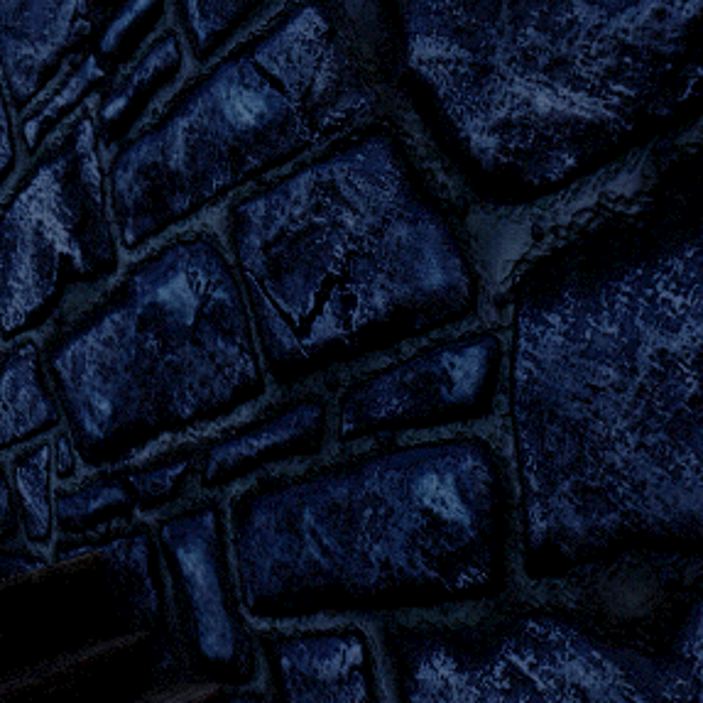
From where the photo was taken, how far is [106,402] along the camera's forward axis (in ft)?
10.1

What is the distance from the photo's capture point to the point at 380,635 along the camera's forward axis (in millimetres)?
2171

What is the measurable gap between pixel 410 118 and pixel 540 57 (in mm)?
372

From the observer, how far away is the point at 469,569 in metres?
1.94

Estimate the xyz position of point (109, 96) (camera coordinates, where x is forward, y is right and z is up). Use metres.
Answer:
(2.86, -0.87, 0.92)

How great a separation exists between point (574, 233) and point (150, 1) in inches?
69.3

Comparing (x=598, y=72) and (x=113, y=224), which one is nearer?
(x=598, y=72)

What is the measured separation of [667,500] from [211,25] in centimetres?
189

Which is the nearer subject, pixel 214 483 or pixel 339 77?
pixel 339 77

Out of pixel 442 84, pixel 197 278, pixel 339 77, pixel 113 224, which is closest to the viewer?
pixel 442 84

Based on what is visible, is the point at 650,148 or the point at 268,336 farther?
the point at 268,336

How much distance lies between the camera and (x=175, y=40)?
2562 mm

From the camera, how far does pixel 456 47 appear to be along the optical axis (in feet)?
5.98

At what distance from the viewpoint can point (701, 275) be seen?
58.5 inches

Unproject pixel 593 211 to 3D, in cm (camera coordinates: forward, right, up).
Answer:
(163, 51, 29)

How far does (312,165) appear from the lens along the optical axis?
2184mm

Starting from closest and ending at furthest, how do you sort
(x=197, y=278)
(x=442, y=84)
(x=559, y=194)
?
(x=559, y=194)
(x=442, y=84)
(x=197, y=278)

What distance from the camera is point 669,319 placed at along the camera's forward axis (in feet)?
5.04

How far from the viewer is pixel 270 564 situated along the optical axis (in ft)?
8.12

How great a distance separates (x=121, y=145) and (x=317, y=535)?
1560 mm

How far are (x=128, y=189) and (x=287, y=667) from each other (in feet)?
5.63

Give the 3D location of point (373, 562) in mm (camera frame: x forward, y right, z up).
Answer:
(2164, 65, -580)

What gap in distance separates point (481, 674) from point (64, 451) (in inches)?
83.1
